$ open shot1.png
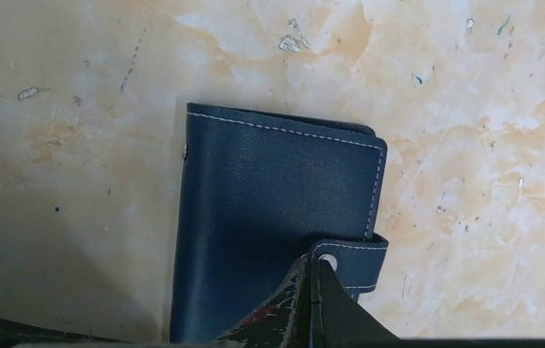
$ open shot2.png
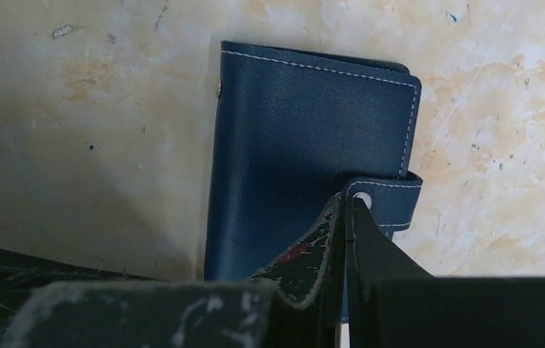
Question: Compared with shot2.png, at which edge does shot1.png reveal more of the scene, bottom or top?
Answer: top

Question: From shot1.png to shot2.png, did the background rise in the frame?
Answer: yes

